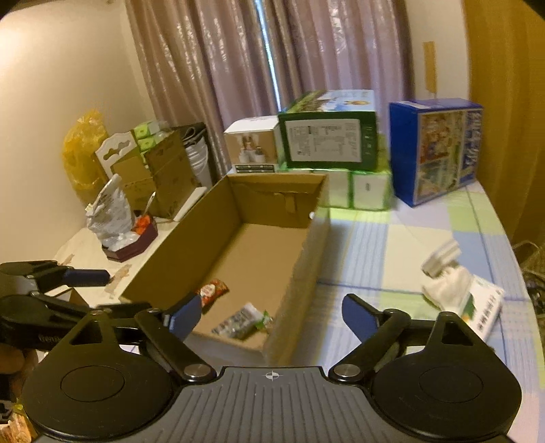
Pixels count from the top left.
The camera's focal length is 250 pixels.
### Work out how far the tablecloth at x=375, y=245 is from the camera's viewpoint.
18.1 inches

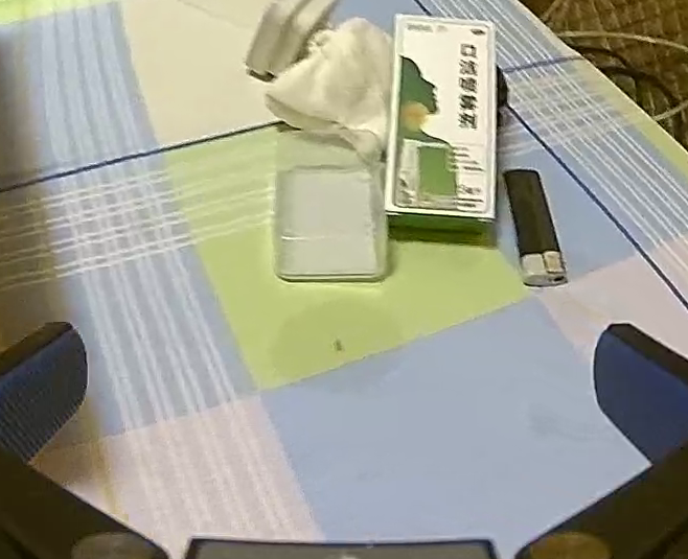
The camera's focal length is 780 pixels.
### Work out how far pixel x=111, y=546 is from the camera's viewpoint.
2.6 inches

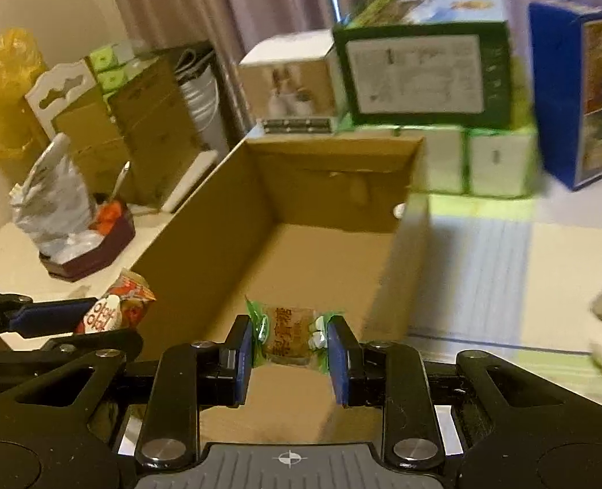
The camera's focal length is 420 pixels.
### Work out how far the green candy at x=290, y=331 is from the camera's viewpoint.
5.2 inches

